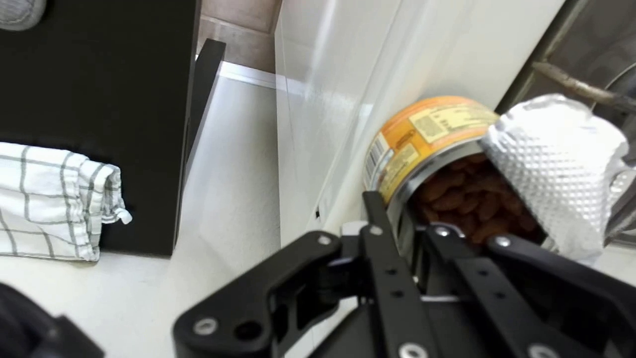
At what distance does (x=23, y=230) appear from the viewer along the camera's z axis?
402 millimetres

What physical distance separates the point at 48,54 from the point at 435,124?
0.340 m

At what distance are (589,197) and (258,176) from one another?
0.605 metres

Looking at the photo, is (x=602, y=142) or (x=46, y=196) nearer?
(x=602, y=142)

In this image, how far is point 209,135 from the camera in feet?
2.499

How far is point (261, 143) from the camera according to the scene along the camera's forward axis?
79.4 centimetres

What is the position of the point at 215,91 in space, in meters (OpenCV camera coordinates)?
(-0.268, -0.229, 0.933)

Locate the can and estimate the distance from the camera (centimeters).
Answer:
[437, 134], 15.5 centimeters

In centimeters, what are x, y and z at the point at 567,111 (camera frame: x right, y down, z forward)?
(9.3, -2.6, 13.7)

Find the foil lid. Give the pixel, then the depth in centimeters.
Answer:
(556, 164), 13.1 centimeters

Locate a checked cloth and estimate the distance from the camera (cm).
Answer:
(44, 203), 37.9 cm

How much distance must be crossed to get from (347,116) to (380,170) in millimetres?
87

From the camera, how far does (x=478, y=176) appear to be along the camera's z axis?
0.169 m

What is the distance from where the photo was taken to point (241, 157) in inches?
28.76

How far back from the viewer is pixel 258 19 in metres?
1.025

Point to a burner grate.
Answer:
[581,87]

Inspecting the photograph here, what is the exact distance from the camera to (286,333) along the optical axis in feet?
0.338

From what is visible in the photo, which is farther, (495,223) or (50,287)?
(50,287)

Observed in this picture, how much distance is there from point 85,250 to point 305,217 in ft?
0.948

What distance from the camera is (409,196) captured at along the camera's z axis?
6.14 inches

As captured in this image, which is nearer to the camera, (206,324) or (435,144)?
(206,324)
